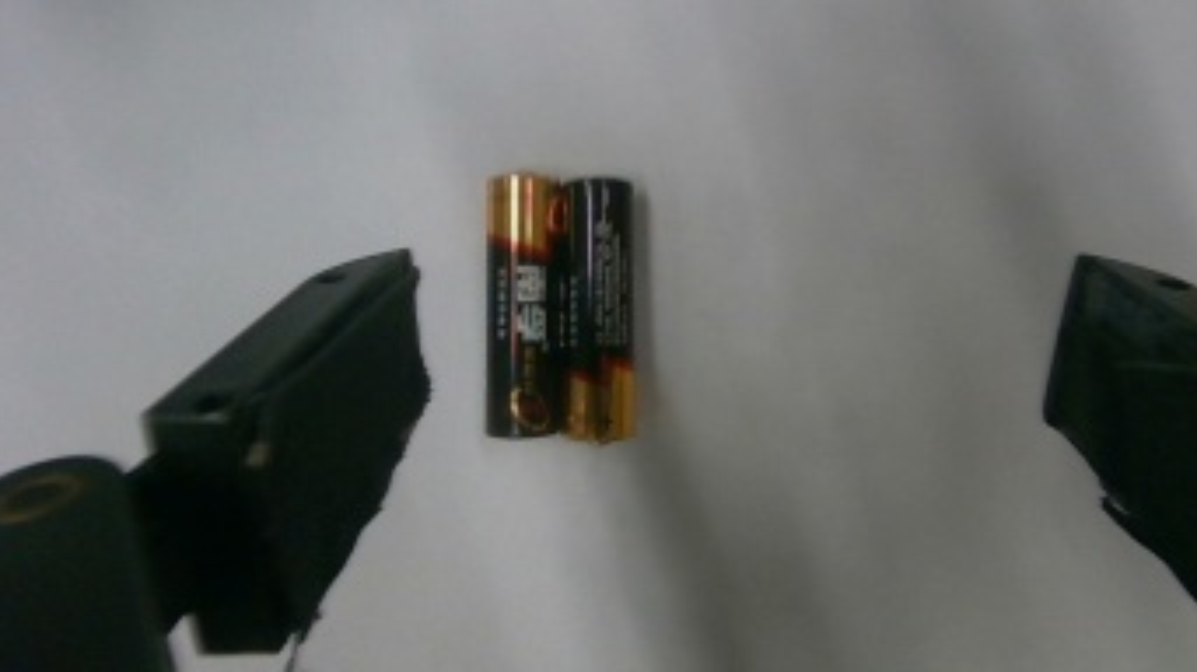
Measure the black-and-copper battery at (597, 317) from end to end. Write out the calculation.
Actual size ≈ 4.9 cm
Opposite edges: (595, 179), (599, 438)
Apparent size = √((599 − 595)² + (438 − 179)²) = 259 px
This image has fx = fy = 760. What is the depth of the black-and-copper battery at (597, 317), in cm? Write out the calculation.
Distance = focal length × actual size / apparent size = 760 × 4.9 / 259 = 14.4 cm
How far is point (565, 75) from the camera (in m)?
0.159
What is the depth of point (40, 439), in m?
0.150
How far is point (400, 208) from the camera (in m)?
0.156
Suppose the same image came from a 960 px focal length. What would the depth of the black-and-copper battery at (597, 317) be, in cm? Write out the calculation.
Distance = focal length × actual size / apparent size = 960 × 4.9 / 259 = 18.2 cm
